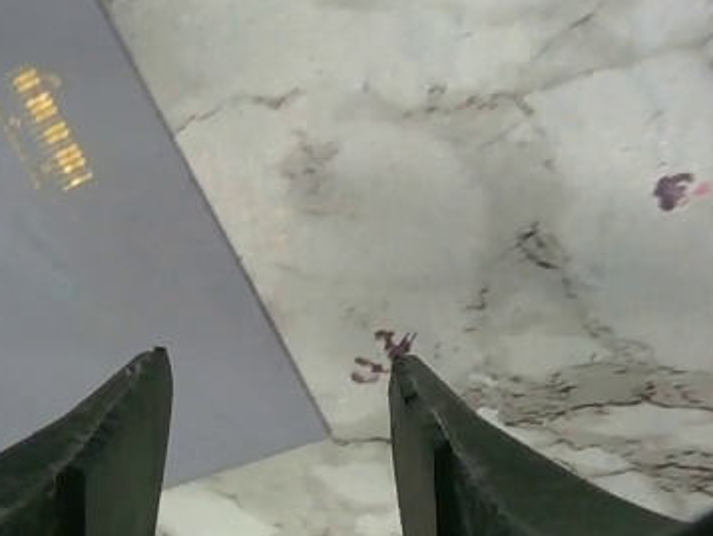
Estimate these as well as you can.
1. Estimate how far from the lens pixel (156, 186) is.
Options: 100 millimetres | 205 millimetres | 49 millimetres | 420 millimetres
205 millimetres
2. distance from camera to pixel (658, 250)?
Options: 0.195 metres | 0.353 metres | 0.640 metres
0.195 metres
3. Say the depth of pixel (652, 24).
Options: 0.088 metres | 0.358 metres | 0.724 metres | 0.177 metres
0.177 metres
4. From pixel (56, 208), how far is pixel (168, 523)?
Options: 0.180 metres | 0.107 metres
0.107 metres
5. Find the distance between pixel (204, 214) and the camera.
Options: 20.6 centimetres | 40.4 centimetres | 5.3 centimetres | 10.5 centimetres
20.6 centimetres
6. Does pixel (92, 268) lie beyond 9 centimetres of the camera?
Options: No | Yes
Yes
